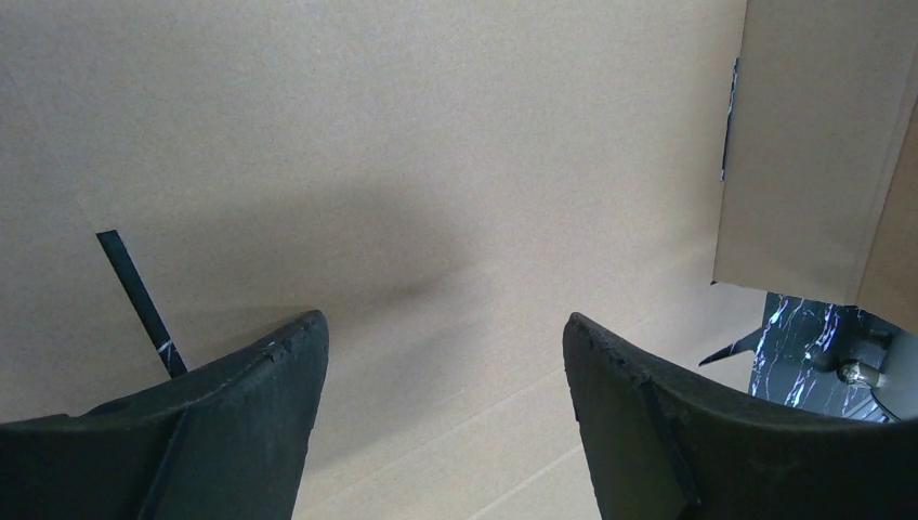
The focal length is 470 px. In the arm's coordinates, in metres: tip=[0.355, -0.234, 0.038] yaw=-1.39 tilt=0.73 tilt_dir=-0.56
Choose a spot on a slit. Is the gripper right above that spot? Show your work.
Slit: at (109, 238)
Going straight down, the gripper lands at: (415, 298)
Error right in the image ≈ -0.082 m
Error up in the image ≈ 0.035 m
Image right, in the arm's axes = (cos(yaw), sin(yaw)) = (cos(-1.39), sin(-1.39)) = (0.180, -0.984)
Image up, in the arm's axes = (-sin(yaw), cos(yaw)) = (0.984, 0.180)
Move = error right × image right + error up × image up = -0.082 × (0.180, -0.984) + 0.035 × (0.984, 0.180) = (0.020, 0.087) m
Target = tip + move = (0.355, -0.234) + (0.020, 0.087) = (0.375, -0.147) m
Distance to move = √(0.020² + 0.087²) = 0.089 m
Lined up (within 0.02 m)? 0.089 ≥ 0.02, so no
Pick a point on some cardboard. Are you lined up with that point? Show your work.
Cardboard: at (827, 91)
Going straight down, the gripper lands at: (415, 298)
Error right in the image ≈ 0.184 m
Error up in the image ≈ 0.070 m
Image right, in the arm's axes = (cos(yaw), sin(yaw)) = (cos(-1.39), sin(-1.39)) = (0.180, -0.984)
Image up, in the arm's axes = (-sin(yaw), cos(yaw)) = (0.984, 0.180)
Move = error right × image right + error up × image up = 0.184 × (0.180, -0.984) + 0.070 × (0.984, 0.180) = (0.102, -0.168) m
Target = tip + move = (0.355, -0.234) + (0.102, -0.168) = (0.457, -0.402) m
Distance to move = √(0.102² + (-0.168)²) = 0.197 m
Lined up (within 0.02 m)? 0.197 ≥ 0.02, so no
